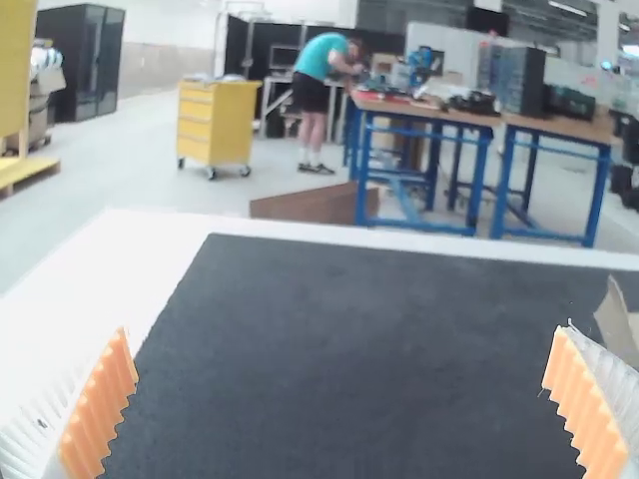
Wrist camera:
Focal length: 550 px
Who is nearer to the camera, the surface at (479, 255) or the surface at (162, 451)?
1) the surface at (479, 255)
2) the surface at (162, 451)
2) the surface at (162, 451)
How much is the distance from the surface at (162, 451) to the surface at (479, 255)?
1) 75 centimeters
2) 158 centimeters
1) 75 centimeters
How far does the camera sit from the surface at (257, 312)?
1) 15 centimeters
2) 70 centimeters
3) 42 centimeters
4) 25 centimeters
2) 70 centimeters
